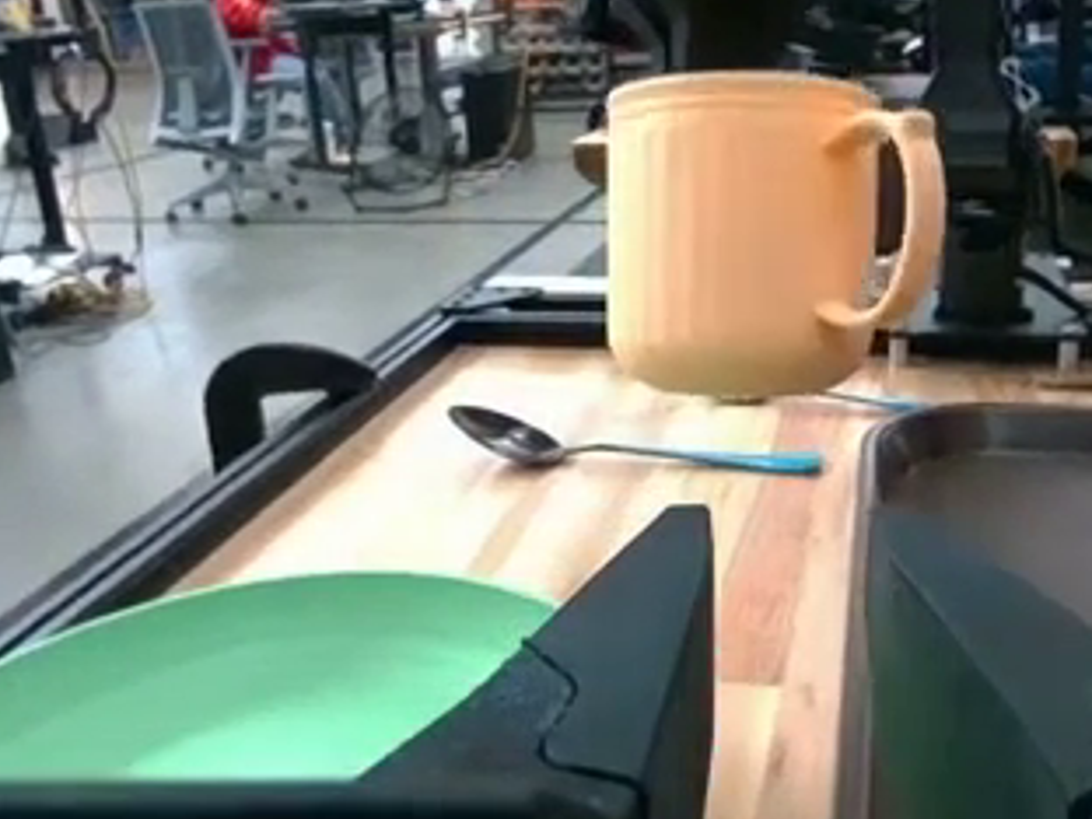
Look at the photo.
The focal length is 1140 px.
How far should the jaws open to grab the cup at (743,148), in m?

about 0.097 m

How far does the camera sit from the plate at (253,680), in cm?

about 40.6 cm

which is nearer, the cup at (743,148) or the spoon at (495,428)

the cup

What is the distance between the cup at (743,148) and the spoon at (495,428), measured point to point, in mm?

about 337 mm

